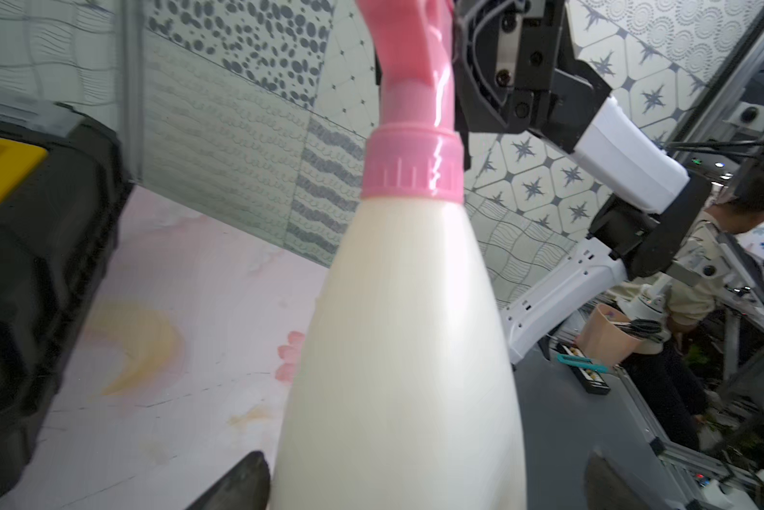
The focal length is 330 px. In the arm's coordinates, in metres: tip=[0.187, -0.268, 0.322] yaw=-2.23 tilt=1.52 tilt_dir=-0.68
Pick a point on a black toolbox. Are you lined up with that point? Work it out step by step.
Black toolbox: at (43, 237)
Where the gripper would land, going straight down: below the picture
Gap right in the picture ≈ -0.299 m
Gap up in the picture ≈ 0.198 m
Picture right, in the arm's axes = (cos(yaw), sin(yaw)) = (cos(-2.23), sin(-2.23)) = (-0.612, -0.790)
Picture up, in the arm's axes = (-sin(yaw), cos(yaw)) = (0.790, -0.612)
Move = gap right × picture right + gap up × picture up = -0.299 × (-0.612, -0.790) + 0.198 × (0.790, -0.612) = (0.339, 0.115) m
Target = tip + move = (0.187, -0.268) + (0.339, 0.115) = (0.526, -0.153) m
Distance to move = √(0.339² + 0.115²) = 0.358 m
Lined up (within 0.02 m)? 0.358 ≥ 0.02, so no
